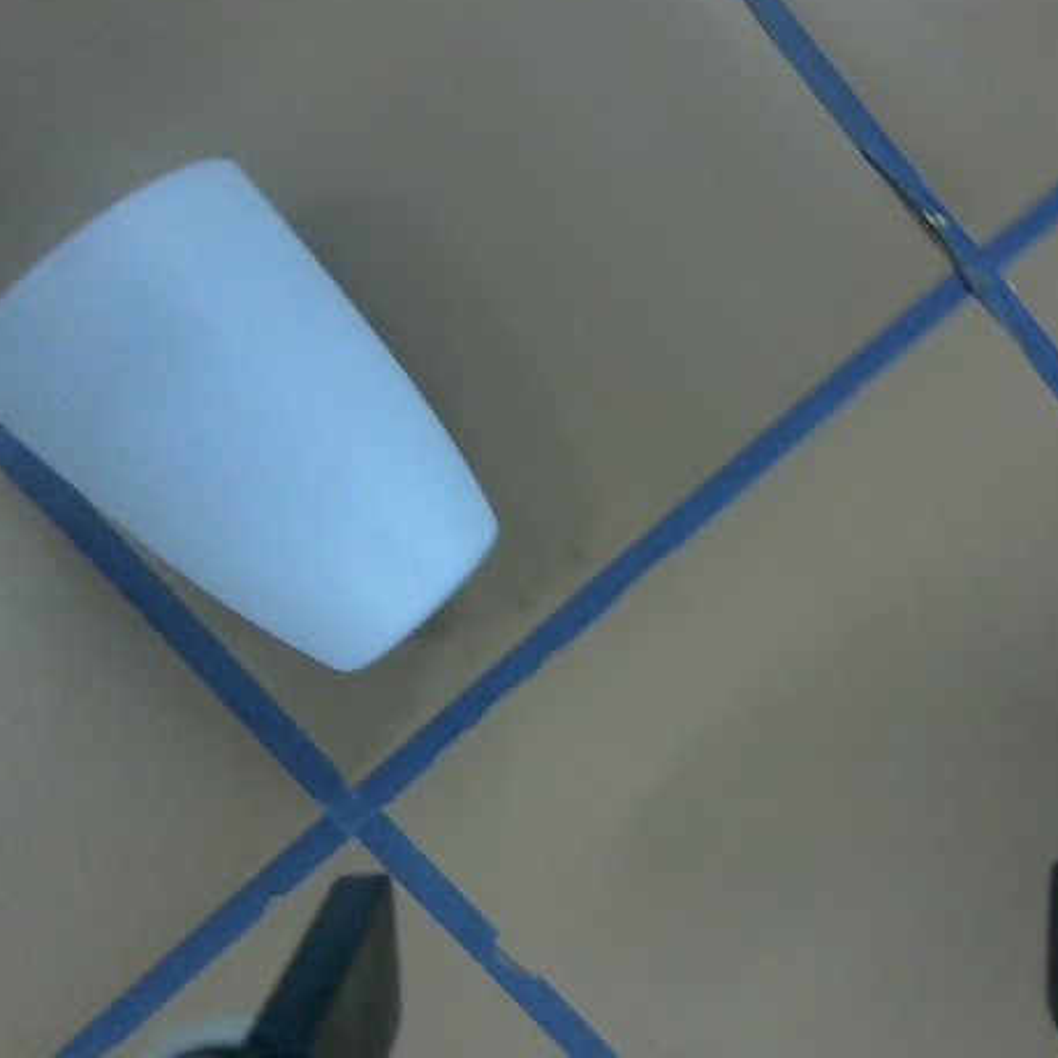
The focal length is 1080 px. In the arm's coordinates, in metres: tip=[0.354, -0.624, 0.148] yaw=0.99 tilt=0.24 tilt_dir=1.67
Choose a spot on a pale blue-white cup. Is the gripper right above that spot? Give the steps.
Pale blue-white cup: at (184, 364)
Where the gripper would land: (583, 735)
Offset right in the image ≈ -0.093 m
Offset up in the image ≈ 0.093 m
Image right, in the arm's axes = (cos(yaw), sin(yaw)) = (cos(0.99), sin(0.99)) = (0.549, 0.836)
Image up, in the arm's axes = (-sin(yaw), cos(yaw)) = (-0.836, 0.549)
Move = offset right × image right + offset up × image up = -0.093 × (0.549, 0.836) + 0.093 × (-0.836, 0.549) = (-0.129, -0.027) m
Goal = tip + move = (0.354, -0.624) + (-0.129, -0.027) = (0.225, -0.651) m
Length of the move = √((-0.129)² + (-0.027)²) = 0.132 m
Lined up (within 0.02 m)? 0.132 ≥ 0.02, so no
